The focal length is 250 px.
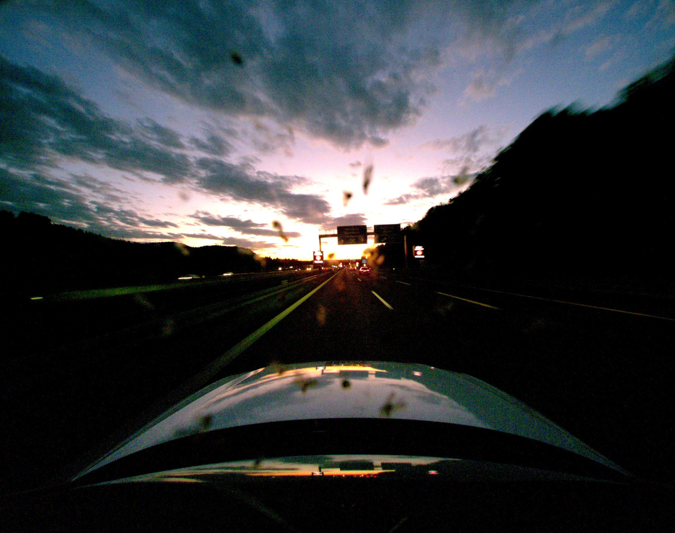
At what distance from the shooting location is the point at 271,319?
7485 millimetres

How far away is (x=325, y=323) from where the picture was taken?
6.85 meters

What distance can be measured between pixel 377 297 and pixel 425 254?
3262cm

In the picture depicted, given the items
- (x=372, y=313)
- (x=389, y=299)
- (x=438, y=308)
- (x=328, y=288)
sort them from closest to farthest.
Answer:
(x=372, y=313) < (x=438, y=308) < (x=389, y=299) < (x=328, y=288)

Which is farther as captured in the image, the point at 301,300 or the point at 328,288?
the point at 328,288

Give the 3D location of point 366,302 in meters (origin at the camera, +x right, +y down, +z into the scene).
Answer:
(1.04, 1.57, 10.79)

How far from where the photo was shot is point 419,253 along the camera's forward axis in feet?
140

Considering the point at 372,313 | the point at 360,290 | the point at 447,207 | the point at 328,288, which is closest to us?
the point at 372,313

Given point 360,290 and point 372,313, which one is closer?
point 372,313

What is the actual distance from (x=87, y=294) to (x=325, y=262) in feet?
96.1

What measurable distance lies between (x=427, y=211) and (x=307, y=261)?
90.6 feet

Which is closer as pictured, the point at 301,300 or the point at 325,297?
the point at 301,300

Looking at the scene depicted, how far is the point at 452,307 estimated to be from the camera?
29.8 ft

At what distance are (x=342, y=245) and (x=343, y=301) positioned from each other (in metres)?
36.0

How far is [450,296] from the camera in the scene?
1259 cm

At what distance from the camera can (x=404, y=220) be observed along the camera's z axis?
46.1 m

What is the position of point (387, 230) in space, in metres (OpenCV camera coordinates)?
(8.35, -6.26, 46.54)

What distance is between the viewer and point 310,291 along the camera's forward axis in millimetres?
16114

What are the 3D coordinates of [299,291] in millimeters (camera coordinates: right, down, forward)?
(-2490, 1501, 14776)

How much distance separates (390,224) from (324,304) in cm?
3858

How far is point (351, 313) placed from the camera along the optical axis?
8.25 m

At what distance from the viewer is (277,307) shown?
9834mm

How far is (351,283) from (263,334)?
57.2 feet
